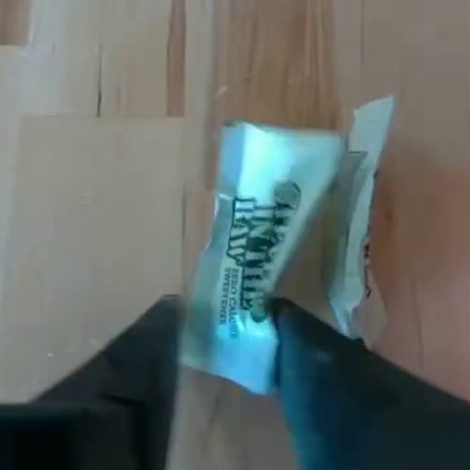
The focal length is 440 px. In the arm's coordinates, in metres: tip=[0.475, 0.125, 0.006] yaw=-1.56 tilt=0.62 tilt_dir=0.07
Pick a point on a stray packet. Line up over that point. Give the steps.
Stray packet: pixel (278, 163)
Going straight down, the gripper lands at: (231, 321)
Offset right in the picture: about 0.013 m
Offset up in the picture: about 0.040 m
Picture right, in the arm's axes = (cos(yaw), sin(yaw)) = (cos(-1.56), sin(-1.56)) = (0.011, -1.000)
Picture up, in the arm's axes = (-sin(yaw), cos(yaw)) = (1.000, 0.011)
Move = offset right * picture right + offset up * picture up = 0.013 * (0.011, -1.000) + 0.040 * (1.000, 0.011) = (0.040, -0.013) m
Target = tip + move = (0.475, 0.125) + (0.040, -0.013) = (0.515, 0.112) m
Distance to move = sqrt(0.040^2 + (-0.013)^2) = 0.042 m
Lined up to begin with (within 0.02 m)? 0.042 >= 0.02, so no
